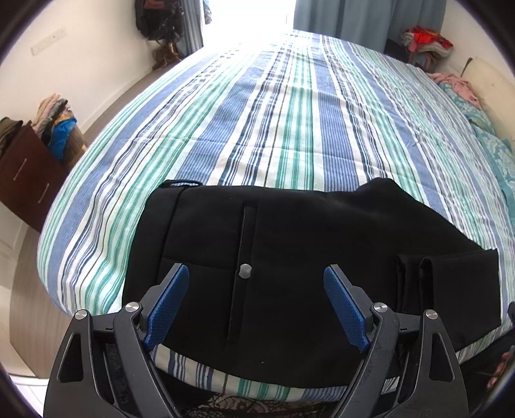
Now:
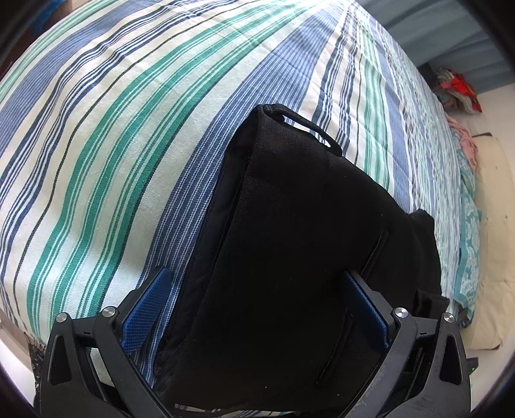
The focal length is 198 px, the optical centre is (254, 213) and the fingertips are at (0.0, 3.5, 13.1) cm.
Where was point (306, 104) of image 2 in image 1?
[220, 162]
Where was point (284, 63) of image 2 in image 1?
[206, 142]
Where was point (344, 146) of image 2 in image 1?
[253, 174]
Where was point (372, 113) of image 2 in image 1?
[292, 132]
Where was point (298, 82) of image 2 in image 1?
[215, 150]
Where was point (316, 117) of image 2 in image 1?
[227, 167]
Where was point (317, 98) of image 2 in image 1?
[230, 153]
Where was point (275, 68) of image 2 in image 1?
[198, 150]
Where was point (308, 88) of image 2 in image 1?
[222, 151]
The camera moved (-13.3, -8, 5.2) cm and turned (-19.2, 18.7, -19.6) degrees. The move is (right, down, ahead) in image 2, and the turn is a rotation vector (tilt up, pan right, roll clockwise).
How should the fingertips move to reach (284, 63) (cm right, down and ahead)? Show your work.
Match in image 1: (206, 142)
Lens distortion: too large to triangulate
Depth ≈ 15.3 cm
Right of the camera ≈ 3.0 cm
Down from the camera ≈ -14.9 cm
Offset = (right, down, depth) - fingertips = (3.0, -14.9, 15.3) - (0.0, 3.5, 13.1) = (3.0, -18.4, 2.2) cm
Between the fingers? no
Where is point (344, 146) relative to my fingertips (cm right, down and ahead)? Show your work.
Match in image 1: (253, 174)
Lens distortion: too large to triangulate
Depth ≈ 16.7 cm
Right of the camera ≈ 8.6 cm
Down from the camera ≈ -6.4 cm
Offset = (right, down, depth) - fingertips = (8.6, -6.4, 16.7) - (0.0, 3.5, 13.1) = (8.6, -9.9, 3.6) cm
Between the fingers? no
